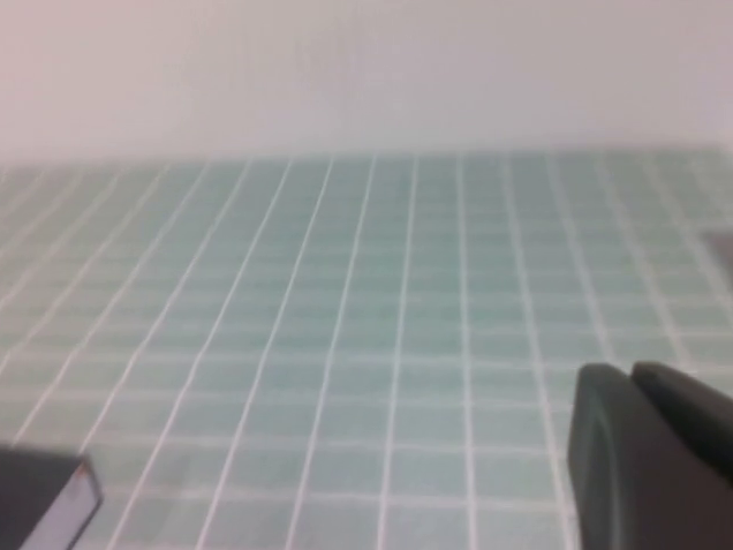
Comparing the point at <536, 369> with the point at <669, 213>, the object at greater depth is the point at <669, 213>.
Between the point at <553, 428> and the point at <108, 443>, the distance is 29.0 cm.
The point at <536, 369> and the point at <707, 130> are 42.9 cm apart.
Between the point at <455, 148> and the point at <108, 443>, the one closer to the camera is the point at <108, 443>.
